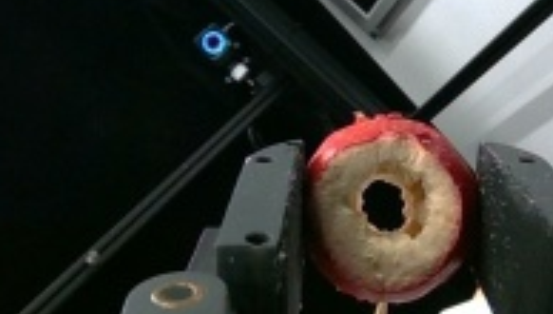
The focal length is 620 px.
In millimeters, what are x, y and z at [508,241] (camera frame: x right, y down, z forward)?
(32, 12, 82)

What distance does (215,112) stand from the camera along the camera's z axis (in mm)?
1500

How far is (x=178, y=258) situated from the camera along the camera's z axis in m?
1.341

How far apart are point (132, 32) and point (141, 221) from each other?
1.510ft

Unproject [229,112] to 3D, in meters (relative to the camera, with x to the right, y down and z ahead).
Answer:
(-0.108, -0.106, 1.506)

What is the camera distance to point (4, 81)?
1.352m

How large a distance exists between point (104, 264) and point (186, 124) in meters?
0.373

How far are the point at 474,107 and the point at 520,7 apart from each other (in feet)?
1.076

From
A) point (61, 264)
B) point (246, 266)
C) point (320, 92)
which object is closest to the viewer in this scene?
point (246, 266)

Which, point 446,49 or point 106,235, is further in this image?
point 446,49

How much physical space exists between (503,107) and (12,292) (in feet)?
4.040

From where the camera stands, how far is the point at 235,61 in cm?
157.5

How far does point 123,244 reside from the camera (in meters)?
1.295

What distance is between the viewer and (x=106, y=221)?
133.1 centimetres

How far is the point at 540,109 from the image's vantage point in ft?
5.068

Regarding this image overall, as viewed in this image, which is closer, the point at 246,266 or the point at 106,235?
the point at 246,266

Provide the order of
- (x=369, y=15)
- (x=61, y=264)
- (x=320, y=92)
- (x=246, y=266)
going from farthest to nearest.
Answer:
(x=369, y=15) → (x=320, y=92) → (x=61, y=264) → (x=246, y=266)

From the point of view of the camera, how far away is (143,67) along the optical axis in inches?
58.00

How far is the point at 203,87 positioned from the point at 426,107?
20.94 inches

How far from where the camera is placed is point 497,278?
3.43 inches

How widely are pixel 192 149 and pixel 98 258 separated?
1.083ft

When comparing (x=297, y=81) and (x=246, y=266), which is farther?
(x=297, y=81)

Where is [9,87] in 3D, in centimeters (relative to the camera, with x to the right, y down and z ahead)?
(-55.0, -14.6, 135.4)
